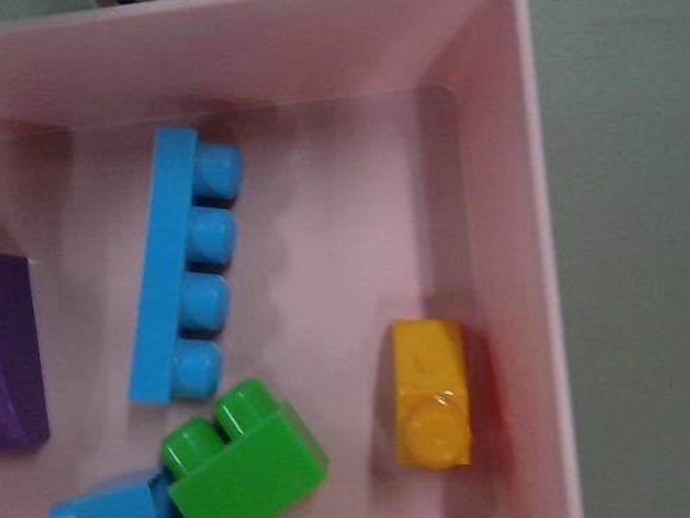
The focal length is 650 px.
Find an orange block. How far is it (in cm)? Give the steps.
Location: (429, 367)
Edge pixels: (395, 395), (467, 393)
Size in the image = √((467 − 395)² + (395 − 393)²) = 72 px
True size ≈ 3.1 cm
Depth = focal length × true size / size in the image = 650 × 3.1 / 72 = 28.0 cm
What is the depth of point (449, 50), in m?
0.289
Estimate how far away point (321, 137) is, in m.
0.331
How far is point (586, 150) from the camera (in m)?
0.322
